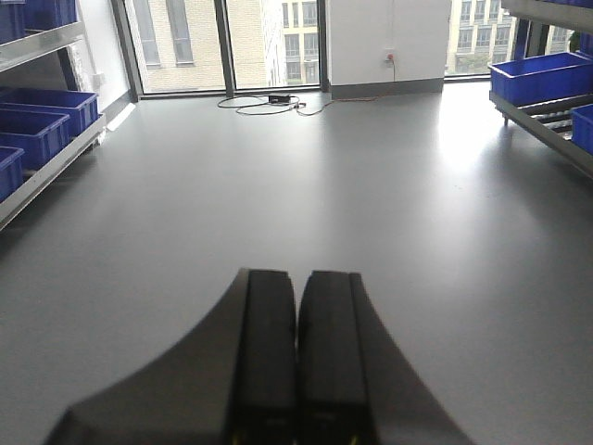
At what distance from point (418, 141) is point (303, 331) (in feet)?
9.076

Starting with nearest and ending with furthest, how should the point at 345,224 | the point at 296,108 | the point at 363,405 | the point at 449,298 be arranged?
the point at 363,405 < the point at 449,298 < the point at 345,224 < the point at 296,108

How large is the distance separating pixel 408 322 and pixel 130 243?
116.3 centimetres

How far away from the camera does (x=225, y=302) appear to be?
11.1 cm

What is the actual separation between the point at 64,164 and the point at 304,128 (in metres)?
1.475

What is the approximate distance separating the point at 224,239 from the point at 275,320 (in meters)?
1.804

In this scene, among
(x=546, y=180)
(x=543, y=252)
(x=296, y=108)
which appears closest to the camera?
(x=543, y=252)

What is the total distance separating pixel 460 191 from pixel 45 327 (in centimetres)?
177.0

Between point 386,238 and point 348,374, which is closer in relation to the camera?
point 348,374

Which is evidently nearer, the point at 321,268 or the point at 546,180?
the point at 321,268

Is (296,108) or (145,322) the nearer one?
(145,322)

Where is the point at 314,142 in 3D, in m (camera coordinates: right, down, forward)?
(0.176, -0.369, 2.823)

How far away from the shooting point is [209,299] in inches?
61.42

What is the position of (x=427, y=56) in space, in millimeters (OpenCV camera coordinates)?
(1100, -1135, 3578)

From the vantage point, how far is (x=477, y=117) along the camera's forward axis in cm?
305.4

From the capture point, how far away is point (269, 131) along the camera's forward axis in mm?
3079

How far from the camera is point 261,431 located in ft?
0.278

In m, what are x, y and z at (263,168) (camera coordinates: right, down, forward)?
(-0.124, -0.187, 2.525)

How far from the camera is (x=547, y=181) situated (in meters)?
2.167

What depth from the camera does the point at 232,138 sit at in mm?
2991

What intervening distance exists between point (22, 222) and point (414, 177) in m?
1.886

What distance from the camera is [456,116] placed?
3.100 m

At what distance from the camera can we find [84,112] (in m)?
2.670
